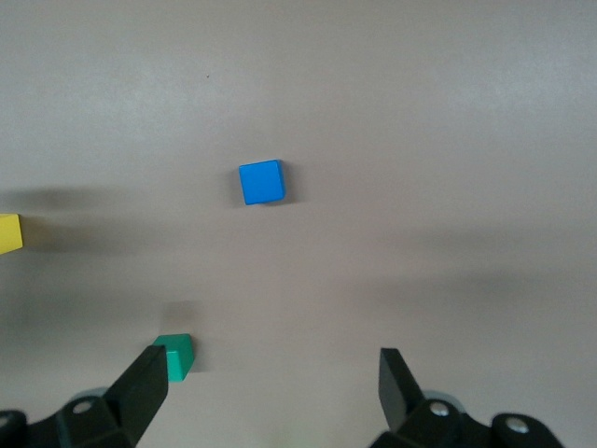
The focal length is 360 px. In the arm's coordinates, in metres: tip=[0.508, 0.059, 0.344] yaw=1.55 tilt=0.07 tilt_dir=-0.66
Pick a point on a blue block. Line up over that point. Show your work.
Blue block: pixel (262, 177)
Spot straight below the gripper: (301, 225)
Gap right in the image ≈ -0.044 m
Gap up in the image ≈ 0.069 m
Image right, in the arm's axes = (cos(yaw), sin(yaw)) = (cos(1.55), sin(1.55)) = (0.021, 1.000)
Image up, in the arm's axes = (-sin(yaw), cos(yaw)) = (-1.000, 0.021)
Move = gap right · image right + gap up · image up = -0.044 · (0.021, 1.000) + 0.069 · (-1.000, 0.021) = (-0.070, -0.043) m
Target = tip + move = (0.508, 0.059) + (-0.070, -0.043) = (0.438, 0.016) m
Distance to move = √((-0.070)² + (-0.043)²) = 0.082 m
Lined up to begin with (within 0.02 m)? 0.082 ≥ 0.02, so no
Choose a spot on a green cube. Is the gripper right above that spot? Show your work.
Green cube: pixel (179, 345)
Spot straight below the gripper: (301, 225)
Gap right in the image ≈ -0.177 m
Gap up in the image ≈ -0.171 m
Image right, in the arm's axes = (cos(yaw), sin(yaw)) = (cos(1.55), sin(1.55)) = (0.021, 1.000)
Image up, in the arm's axes = (-sin(yaw), cos(yaw)) = (-1.000, 0.021)
Move = gap right · image right + gap up · image up = -0.177 · (0.021, 1.000) + (-0.171) · (-1.000, 0.021) = (0.167, -0.181) m
Target = tip + move = (0.508, 0.059) + (0.167, -0.181) = (0.675, -0.122) m
Distance to move = √(0.167² + (-0.181)²) = 0.246 m
Lined up (within 0.02 m)? 0.246 ≥ 0.02, so no
